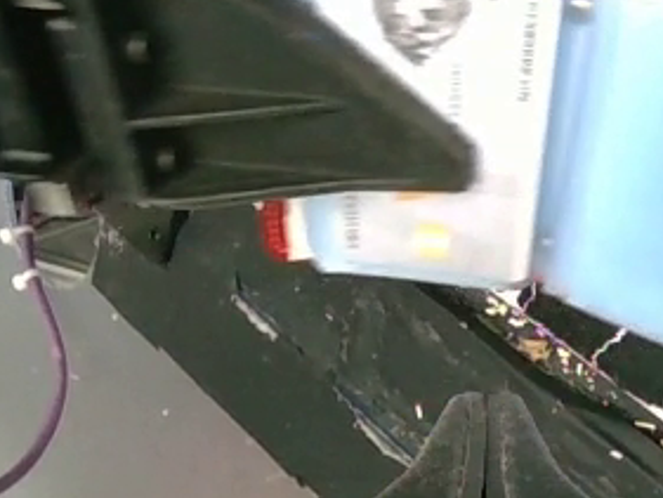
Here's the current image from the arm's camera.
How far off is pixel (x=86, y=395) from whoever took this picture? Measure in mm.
Close to 541 mm.

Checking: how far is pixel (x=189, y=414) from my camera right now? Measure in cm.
Maybe 47.3 cm.

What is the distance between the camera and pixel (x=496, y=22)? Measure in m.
About 0.201 m.

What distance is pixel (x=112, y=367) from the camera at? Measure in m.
Maybe 0.519 m.

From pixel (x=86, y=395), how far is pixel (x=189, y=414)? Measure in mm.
94 mm or so.

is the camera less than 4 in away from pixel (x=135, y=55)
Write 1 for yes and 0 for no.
0

